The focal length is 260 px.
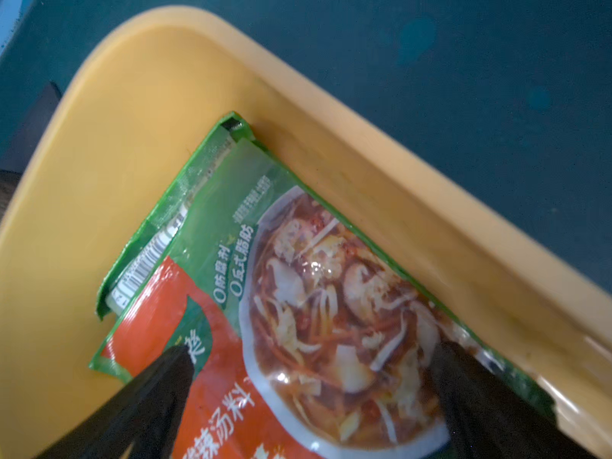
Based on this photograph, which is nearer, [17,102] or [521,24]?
[521,24]

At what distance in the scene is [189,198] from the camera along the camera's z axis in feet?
0.368

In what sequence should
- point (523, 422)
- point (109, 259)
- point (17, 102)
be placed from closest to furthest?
point (523, 422) → point (109, 259) → point (17, 102)

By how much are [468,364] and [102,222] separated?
0.505ft

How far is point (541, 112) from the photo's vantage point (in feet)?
0.306

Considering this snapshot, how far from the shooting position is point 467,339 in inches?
3.50

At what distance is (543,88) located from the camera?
93 millimetres

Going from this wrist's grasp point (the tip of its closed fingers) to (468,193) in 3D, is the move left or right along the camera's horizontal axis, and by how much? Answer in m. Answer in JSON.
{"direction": "right", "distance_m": 0.064}

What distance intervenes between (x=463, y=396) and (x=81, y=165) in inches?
6.09

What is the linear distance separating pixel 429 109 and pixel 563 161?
50 mm

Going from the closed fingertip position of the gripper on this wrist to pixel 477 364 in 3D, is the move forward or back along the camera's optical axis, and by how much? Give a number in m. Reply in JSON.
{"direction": "back", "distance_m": 0.018}

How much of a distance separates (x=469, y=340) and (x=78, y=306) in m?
0.161

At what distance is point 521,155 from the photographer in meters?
0.096

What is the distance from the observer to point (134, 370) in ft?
0.377

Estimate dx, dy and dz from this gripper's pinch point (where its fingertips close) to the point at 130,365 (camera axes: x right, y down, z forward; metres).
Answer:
(-0.077, 0.010, 0.018)

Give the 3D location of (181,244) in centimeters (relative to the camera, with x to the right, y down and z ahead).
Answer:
(-5.4, 0.6, 11.1)

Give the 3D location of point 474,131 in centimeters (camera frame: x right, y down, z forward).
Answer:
(6.7, -3.7, 10.1)

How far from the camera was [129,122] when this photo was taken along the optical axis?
10.1 cm

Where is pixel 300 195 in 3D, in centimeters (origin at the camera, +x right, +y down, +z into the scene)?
(-0.2, -1.3, 10.0)

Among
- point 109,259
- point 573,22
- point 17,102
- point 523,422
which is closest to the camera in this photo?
point 523,422

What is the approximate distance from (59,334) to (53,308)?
1.0 centimetres

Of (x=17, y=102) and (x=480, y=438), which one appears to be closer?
(x=480, y=438)

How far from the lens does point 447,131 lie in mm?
104

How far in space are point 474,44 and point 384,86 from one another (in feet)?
0.120

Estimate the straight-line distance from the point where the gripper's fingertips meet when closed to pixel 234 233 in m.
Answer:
0.054

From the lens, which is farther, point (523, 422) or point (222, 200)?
point (222, 200)

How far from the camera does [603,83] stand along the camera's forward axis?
0.087m
